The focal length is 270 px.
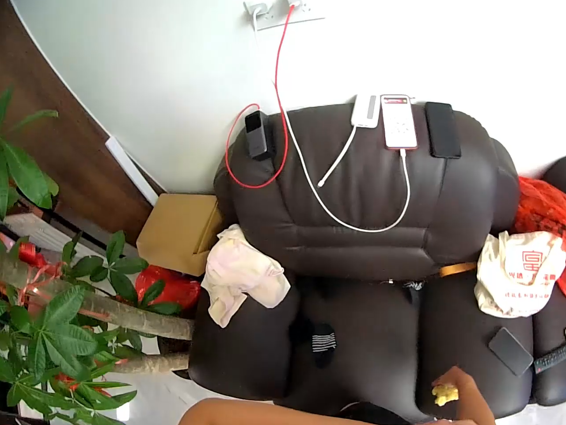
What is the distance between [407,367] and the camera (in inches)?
29.01

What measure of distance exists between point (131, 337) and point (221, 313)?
14.61 inches

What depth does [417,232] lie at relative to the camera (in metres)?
0.699

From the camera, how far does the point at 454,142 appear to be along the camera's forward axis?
541 millimetres

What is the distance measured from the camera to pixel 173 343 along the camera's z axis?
116.6 centimetres

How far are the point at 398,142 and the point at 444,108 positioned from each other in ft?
0.545

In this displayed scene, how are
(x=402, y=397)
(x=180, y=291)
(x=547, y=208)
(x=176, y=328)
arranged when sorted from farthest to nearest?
1. (x=180, y=291)
2. (x=176, y=328)
3. (x=402, y=397)
4. (x=547, y=208)

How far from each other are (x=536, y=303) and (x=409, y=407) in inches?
20.91

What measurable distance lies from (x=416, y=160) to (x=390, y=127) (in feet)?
0.337

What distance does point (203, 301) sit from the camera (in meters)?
0.899

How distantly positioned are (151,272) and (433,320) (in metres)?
1.292

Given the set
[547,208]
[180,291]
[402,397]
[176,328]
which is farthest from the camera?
[180,291]

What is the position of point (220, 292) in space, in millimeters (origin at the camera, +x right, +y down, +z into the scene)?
(-222, 266, 887)

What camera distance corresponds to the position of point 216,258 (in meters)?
0.870

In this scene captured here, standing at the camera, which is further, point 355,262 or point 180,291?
point 180,291

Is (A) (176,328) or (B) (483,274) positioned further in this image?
(A) (176,328)

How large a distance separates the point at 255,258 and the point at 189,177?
2.645 feet

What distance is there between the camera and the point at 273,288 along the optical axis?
889 millimetres

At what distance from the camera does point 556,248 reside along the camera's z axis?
0.480 meters

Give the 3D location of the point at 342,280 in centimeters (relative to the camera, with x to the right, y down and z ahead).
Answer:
(20.4, 23.5, 91.0)

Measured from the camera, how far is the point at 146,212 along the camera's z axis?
116.2 cm

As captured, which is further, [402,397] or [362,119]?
[402,397]

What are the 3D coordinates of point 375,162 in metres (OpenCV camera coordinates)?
(0.218, -0.123, 0.615)
